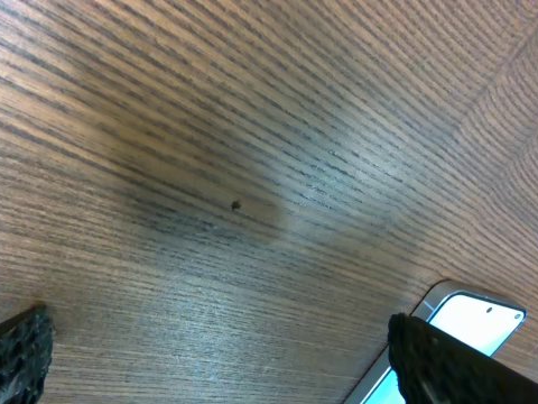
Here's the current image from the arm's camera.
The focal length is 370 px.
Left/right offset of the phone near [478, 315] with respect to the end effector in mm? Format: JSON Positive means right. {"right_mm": 113}
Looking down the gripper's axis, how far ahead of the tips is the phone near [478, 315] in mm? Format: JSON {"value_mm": 52}
